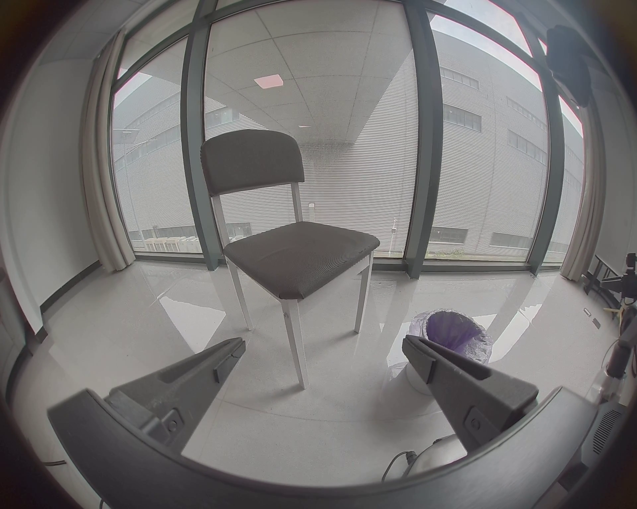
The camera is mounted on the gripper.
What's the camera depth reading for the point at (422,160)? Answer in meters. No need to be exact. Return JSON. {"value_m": 0.80}
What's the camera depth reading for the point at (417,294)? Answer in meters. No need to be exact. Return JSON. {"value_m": 0.91}
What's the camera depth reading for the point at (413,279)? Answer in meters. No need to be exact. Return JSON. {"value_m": 1.03}
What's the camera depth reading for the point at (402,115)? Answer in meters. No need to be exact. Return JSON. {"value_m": 0.75}
